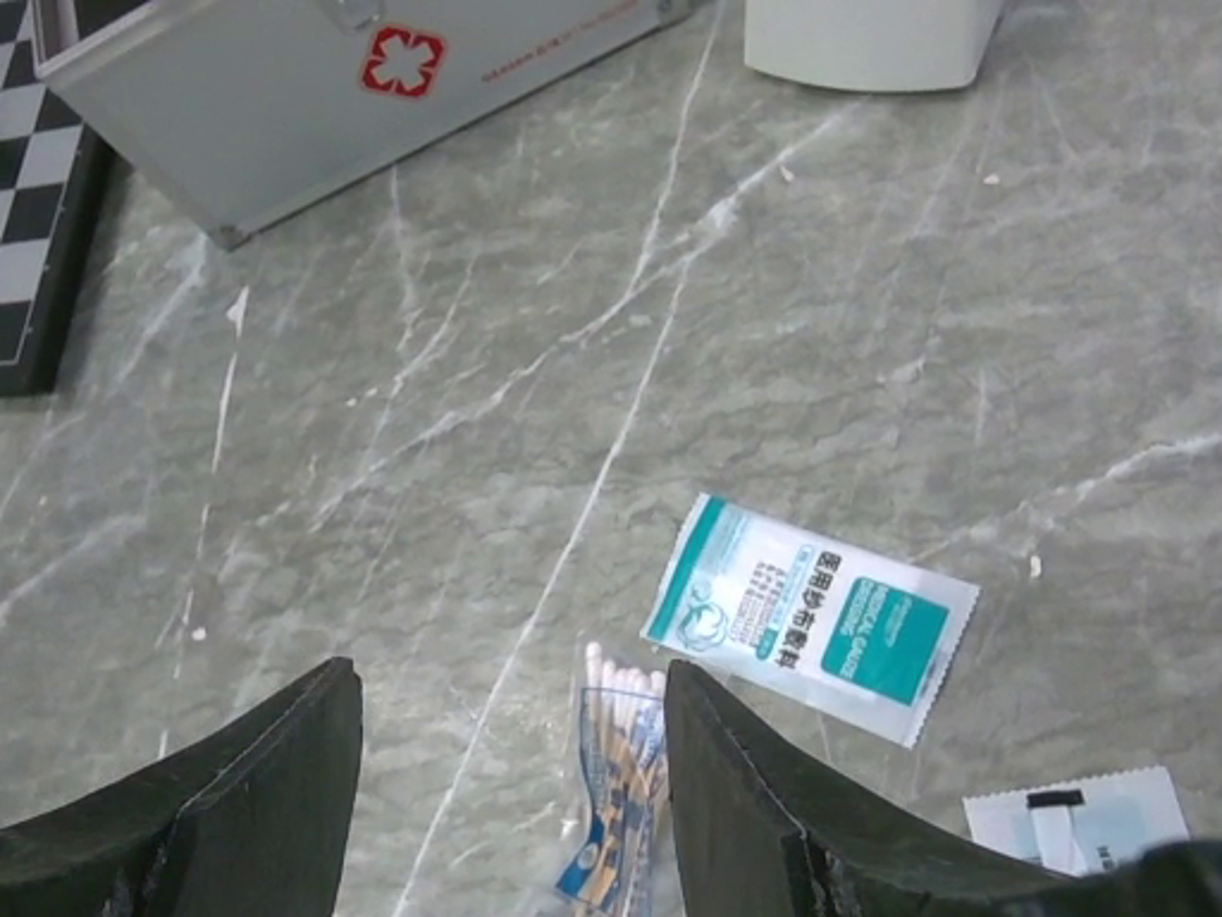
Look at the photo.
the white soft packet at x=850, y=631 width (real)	56 millimetres.
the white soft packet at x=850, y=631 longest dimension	100 millimetres.
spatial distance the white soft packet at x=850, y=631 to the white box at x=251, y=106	328 millimetres.
